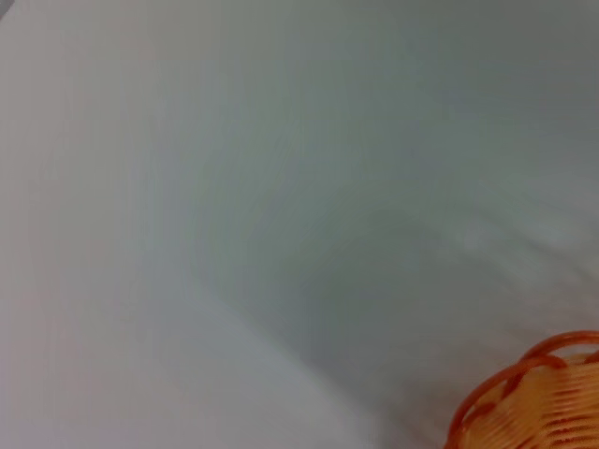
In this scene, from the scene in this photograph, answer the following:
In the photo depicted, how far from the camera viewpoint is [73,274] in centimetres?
24.8

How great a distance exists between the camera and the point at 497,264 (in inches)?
8.79

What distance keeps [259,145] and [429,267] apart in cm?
8.8

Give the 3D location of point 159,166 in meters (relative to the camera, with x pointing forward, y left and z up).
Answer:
(0.252, 0.059, 0.027)

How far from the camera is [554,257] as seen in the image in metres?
0.221

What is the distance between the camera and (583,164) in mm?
227

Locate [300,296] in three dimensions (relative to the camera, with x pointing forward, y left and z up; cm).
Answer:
(23.3, -0.3, -2.9)

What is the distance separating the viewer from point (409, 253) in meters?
0.230

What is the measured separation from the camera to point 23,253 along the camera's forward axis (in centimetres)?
25.3

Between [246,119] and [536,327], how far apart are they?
0.145 meters

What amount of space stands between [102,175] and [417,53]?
0.148 m

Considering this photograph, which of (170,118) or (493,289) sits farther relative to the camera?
(170,118)

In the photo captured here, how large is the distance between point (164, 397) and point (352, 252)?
96 millimetres

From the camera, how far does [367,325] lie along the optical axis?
0.745 feet

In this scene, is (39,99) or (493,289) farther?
(39,99)

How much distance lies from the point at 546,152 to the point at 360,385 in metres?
0.119

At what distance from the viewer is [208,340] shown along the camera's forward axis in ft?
0.769

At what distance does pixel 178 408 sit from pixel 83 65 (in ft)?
0.527

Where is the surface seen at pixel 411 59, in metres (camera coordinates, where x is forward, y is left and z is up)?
(0.245, -0.050, 0.072)

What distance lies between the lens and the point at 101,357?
0.785 ft
